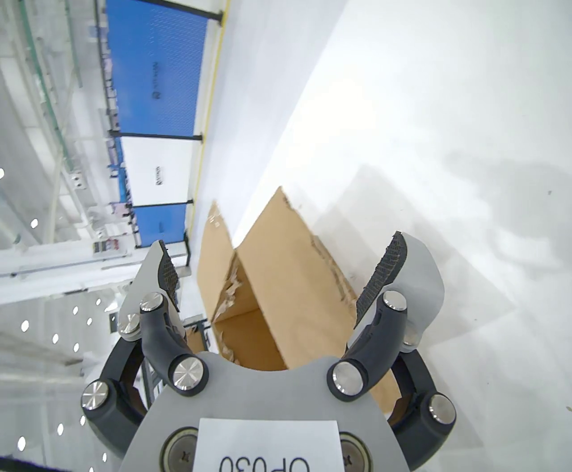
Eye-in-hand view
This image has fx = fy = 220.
The camera depth at the spot at pixel (339, 326) is seventeen centimetres.
For the spot at pixel (424, 101) versus the spot at pixel (231, 116), the deeper object is the spot at pixel (231, 116).
From where the picture was taken, the spot at pixel (230, 128) is about two hundred twenty-three centimetres away.
From the viewpoint of this photo, the spot at pixel (311, 310) is twenty centimetres away.
Judging by eye, the spot at pixel (162, 175) is three hundred thirty-four centimetres from the camera.
The real-world distance between the spot at pixel (162, 175) and the spot at pixel (231, 116) is approximately one hundred seventy-eight centimetres.
The z-distance from the camera to the spot at pixel (456, 146) is twenty centimetres.
